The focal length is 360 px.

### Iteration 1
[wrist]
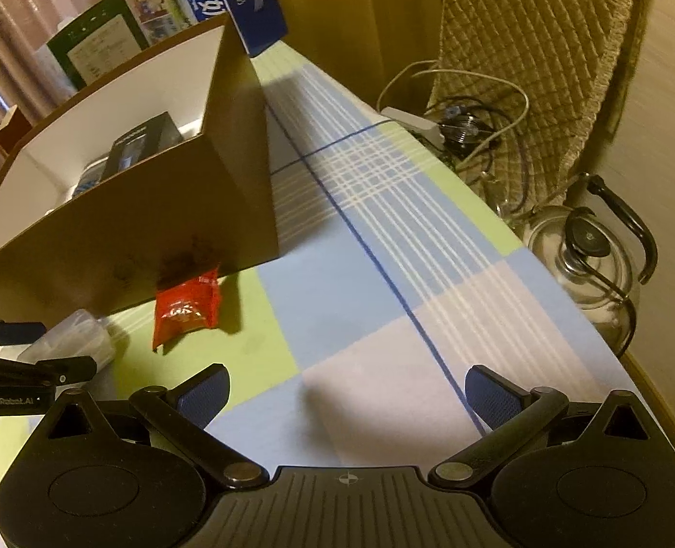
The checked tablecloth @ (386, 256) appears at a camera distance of 9.4 inches.

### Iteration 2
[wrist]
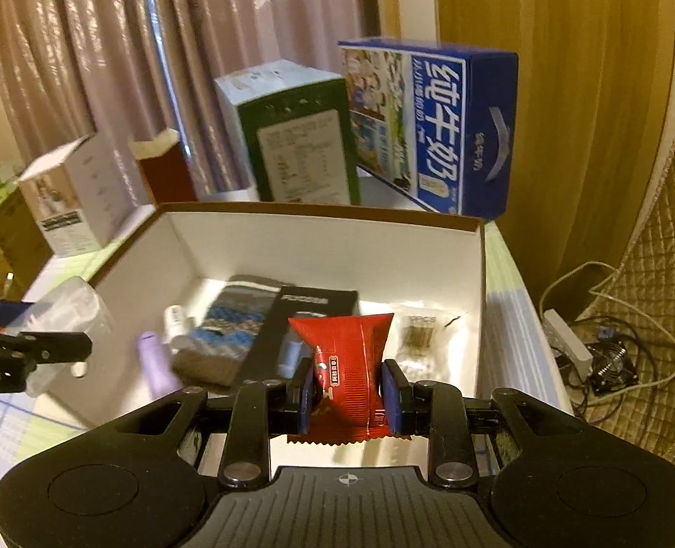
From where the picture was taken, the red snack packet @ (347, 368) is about 5.1 inches away.
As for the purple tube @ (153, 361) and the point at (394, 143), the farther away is the point at (394, 143).

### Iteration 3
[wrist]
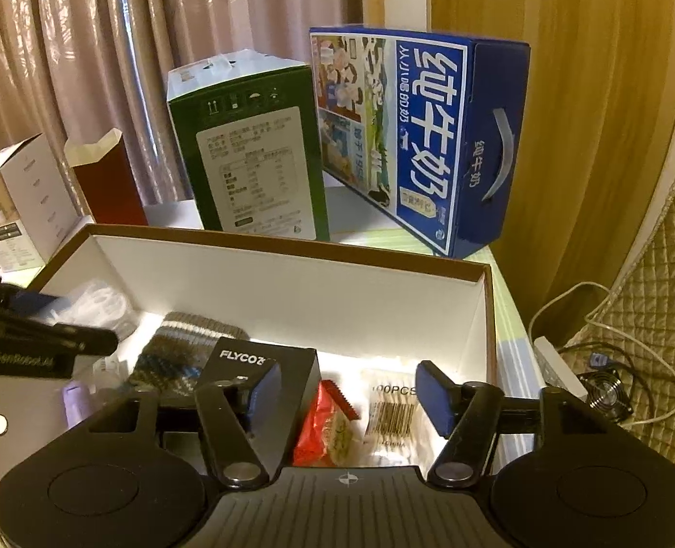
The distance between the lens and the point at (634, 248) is 22.7 inches.
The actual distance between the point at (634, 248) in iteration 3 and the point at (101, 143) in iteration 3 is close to 38.6 inches.
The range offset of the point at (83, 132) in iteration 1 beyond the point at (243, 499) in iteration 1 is 11.8 inches.
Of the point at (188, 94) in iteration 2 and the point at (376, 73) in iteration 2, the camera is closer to the point at (376, 73) in iteration 2.
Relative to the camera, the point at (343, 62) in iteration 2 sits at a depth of 19.6 inches.
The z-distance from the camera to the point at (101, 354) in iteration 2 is 11.9 inches.
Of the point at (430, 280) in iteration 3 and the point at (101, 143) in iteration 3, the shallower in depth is the point at (430, 280) in iteration 3.
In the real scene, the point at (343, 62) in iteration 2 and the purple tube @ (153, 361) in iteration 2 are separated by 19.5 inches, point to point.
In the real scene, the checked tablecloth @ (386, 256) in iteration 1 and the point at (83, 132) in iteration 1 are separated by 16.1 inches, point to point.
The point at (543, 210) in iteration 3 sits 20.9 inches from the camera.
